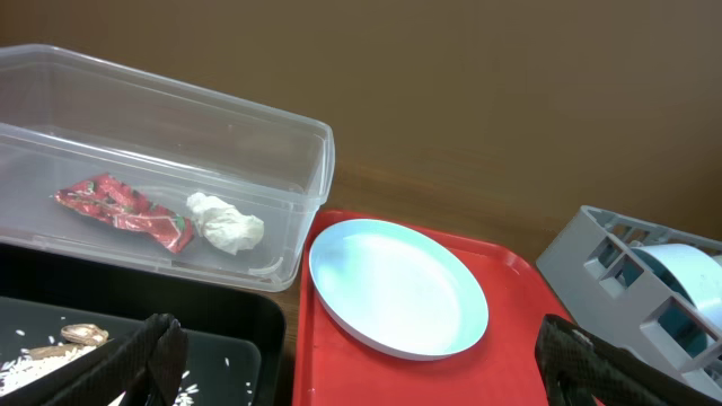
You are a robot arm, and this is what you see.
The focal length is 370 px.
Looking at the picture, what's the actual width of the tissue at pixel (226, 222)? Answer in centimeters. 6.3
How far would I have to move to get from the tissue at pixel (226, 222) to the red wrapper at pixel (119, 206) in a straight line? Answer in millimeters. 86
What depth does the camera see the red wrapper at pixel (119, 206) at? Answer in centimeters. 29.2
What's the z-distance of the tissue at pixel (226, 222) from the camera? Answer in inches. 11.7
